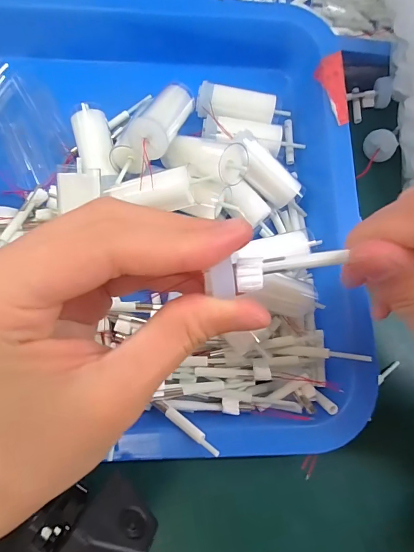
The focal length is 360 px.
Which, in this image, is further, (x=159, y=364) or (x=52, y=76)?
(x=52, y=76)

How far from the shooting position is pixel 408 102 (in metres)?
0.231

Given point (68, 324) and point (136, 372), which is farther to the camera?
point (68, 324)

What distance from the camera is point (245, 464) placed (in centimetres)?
20.1

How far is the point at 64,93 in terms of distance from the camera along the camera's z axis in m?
0.232

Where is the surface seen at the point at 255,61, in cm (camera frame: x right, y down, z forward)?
(3.3, -14.7, 25.0)

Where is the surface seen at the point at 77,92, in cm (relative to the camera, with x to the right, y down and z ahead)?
(-8.4, -11.9, 23.6)

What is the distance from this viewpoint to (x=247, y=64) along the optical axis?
252 millimetres

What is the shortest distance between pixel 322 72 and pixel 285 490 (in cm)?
24.2

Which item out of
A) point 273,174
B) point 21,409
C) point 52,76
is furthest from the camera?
point 52,76

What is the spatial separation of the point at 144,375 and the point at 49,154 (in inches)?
6.70

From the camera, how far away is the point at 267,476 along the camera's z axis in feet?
0.651

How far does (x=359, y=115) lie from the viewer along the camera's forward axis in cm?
27.3

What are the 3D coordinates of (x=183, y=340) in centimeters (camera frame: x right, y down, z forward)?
(-0.7, 2.0, 11.2)

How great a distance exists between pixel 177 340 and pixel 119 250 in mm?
34

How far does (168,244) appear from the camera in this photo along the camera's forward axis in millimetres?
100

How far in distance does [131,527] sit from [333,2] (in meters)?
0.371

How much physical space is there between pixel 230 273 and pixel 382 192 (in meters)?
0.199

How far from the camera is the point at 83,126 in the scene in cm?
20.7

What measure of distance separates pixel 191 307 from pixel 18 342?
1.88 inches

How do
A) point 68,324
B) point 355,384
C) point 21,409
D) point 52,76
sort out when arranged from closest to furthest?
point 21,409 < point 68,324 < point 355,384 < point 52,76

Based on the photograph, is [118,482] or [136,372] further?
[118,482]

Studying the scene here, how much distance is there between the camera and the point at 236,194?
207 millimetres
